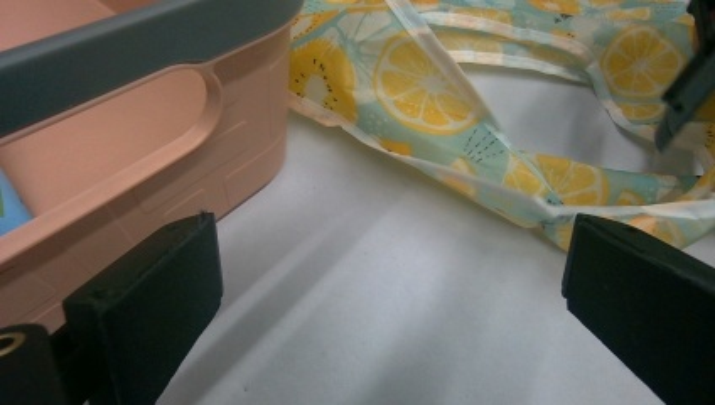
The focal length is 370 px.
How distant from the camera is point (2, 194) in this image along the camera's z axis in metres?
0.127

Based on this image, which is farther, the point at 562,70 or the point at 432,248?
the point at 562,70

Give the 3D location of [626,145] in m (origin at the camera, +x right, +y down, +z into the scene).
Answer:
(0.154, -0.033, 0.208)

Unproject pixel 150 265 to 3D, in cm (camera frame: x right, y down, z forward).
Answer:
(-3.7, 1.1, 6.5)

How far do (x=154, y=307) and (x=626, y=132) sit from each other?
0.254 metres

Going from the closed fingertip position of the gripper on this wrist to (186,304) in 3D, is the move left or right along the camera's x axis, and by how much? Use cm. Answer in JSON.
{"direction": "left", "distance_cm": 4.5}

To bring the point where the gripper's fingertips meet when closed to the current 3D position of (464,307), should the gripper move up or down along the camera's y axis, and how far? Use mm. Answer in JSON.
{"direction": "down", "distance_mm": 33}

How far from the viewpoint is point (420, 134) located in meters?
0.155

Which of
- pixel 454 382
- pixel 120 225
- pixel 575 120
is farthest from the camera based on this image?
pixel 575 120

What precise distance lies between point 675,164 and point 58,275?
27.8 centimetres

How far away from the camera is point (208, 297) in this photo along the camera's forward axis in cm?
8.3

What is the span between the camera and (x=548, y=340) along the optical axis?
0.138m

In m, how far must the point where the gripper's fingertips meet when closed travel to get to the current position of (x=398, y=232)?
0.047

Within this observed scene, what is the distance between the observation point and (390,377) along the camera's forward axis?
0.124m

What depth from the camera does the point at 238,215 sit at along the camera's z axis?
6.12 inches

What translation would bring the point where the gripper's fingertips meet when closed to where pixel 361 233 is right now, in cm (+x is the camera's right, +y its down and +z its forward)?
(-0.8, 0.6, 4.3)

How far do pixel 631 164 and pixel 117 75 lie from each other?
23.5 cm

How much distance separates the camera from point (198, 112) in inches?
7.31

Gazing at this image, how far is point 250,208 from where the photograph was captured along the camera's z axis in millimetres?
158

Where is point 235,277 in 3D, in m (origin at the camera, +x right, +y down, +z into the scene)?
(-0.047, 0.028, 0.139)

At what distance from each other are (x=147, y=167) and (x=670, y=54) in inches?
10.90

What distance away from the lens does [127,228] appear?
0.352 ft

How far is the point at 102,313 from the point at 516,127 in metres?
0.208

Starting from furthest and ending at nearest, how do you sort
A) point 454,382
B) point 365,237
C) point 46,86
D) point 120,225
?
point 365,237 > point 454,382 > point 120,225 > point 46,86

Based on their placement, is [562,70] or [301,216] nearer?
[301,216]

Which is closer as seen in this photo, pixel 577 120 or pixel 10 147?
pixel 10 147

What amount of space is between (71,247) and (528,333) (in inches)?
5.95
